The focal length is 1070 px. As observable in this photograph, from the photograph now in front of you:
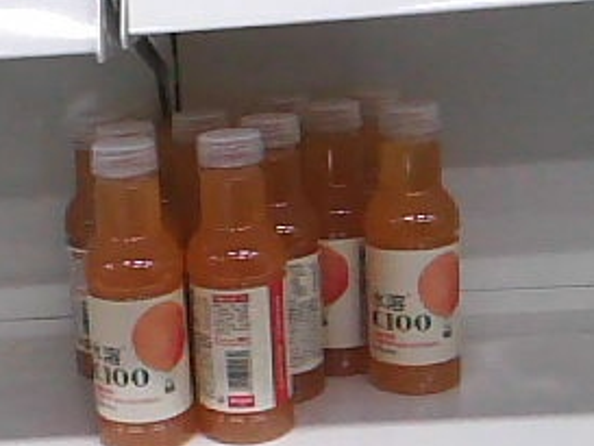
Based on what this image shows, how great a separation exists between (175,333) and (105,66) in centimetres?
27.9

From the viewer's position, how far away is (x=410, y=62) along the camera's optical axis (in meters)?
0.87

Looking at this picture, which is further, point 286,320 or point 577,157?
point 577,157

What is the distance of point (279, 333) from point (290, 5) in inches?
9.86

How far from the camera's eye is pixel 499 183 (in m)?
0.89

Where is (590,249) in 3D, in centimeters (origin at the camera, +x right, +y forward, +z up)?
(23.6, 90.1, -2.3)

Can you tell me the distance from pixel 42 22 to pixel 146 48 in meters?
0.31

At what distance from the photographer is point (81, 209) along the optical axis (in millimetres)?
759

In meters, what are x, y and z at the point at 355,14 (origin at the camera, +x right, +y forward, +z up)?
(0.026, 0.493, 0.093)

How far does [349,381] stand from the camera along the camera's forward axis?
773 mm

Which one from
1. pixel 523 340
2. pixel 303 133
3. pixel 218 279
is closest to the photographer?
pixel 218 279

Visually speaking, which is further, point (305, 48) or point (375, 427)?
point (305, 48)

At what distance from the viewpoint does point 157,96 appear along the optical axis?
86.7 centimetres

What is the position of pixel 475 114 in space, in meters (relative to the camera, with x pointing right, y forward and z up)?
(0.140, 0.879, 0.085)

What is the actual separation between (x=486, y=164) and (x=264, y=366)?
30.7cm

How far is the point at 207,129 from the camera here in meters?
0.72

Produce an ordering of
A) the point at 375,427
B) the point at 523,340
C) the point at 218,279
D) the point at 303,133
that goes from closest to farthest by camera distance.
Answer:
the point at 218,279, the point at 375,427, the point at 303,133, the point at 523,340

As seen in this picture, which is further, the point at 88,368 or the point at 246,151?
the point at 88,368

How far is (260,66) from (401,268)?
0.762ft

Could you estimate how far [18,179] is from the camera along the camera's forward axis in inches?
34.33

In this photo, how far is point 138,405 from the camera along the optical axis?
2.195ft

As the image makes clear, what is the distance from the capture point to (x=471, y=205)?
2.937ft

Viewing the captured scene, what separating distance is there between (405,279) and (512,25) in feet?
0.81
